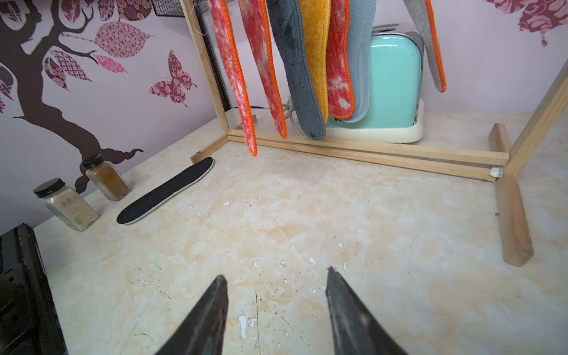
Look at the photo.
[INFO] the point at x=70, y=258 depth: 37.1 cm
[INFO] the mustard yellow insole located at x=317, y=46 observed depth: 29.2 cm
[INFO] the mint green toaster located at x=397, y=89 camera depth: 35.7 cm
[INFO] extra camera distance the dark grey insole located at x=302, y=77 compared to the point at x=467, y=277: 9.5 cm
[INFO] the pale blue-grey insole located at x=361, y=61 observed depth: 33.8 cm
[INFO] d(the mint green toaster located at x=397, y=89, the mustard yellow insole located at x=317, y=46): 17.3 cm
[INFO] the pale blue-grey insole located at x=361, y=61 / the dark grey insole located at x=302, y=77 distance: 11.9 cm
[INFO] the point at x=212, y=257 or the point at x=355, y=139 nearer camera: The point at x=212, y=257
